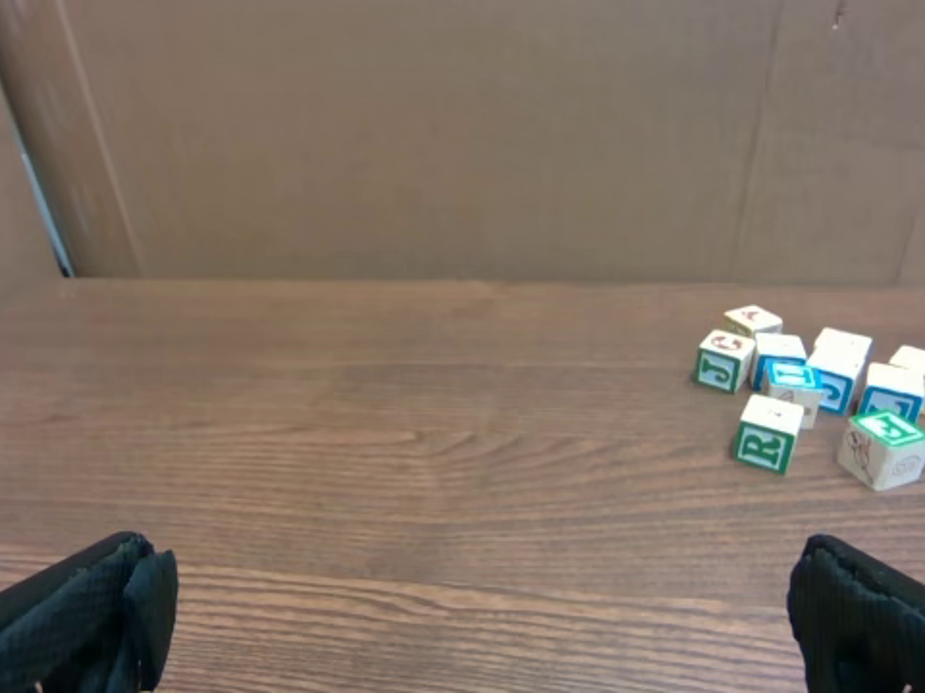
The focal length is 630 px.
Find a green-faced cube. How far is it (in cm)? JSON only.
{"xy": [887, 443], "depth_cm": 33.0}
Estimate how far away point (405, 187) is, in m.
0.598
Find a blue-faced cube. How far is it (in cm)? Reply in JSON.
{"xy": [792, 382], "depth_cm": 38.3}
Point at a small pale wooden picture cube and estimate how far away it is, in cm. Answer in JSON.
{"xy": [771, 420], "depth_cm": 35.1}
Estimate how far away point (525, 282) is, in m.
0.621
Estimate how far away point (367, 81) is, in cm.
55.5
